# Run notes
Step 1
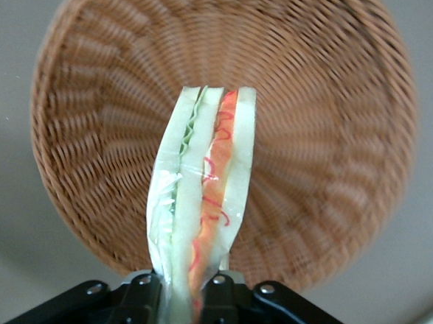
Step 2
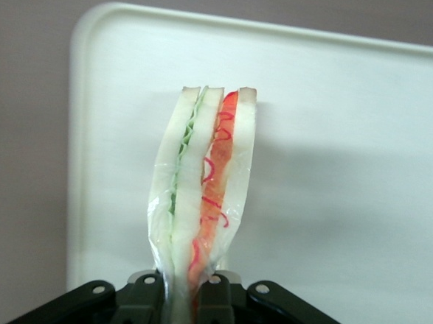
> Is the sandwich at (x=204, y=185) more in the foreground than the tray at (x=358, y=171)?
Yes
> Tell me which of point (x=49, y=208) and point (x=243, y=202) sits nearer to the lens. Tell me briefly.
Going with point (x=243, y=202).
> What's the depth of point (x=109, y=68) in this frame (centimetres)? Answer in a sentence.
It's about 21.4cm away.
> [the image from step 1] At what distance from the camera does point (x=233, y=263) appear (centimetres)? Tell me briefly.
Estimated at 27.2cm.
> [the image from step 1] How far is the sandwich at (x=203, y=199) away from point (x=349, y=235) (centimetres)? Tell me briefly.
Around 15.6cm, point to point.
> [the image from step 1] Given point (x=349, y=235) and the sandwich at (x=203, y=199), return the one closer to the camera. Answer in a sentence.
The sandwich at (x=203, y=199) sits closer.
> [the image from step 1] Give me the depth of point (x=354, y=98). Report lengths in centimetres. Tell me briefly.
23.1cm from the camera.
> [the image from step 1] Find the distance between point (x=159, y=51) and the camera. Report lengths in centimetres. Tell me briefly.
About 24.4cm.
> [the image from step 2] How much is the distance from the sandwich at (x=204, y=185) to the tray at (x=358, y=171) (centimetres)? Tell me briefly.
Just about 14.3cm.
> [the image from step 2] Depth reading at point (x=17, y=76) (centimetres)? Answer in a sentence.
The camera is 22.0cm from point (x=17, y=76).
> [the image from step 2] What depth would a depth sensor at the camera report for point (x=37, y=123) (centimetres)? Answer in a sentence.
I'd say 22.8cm.
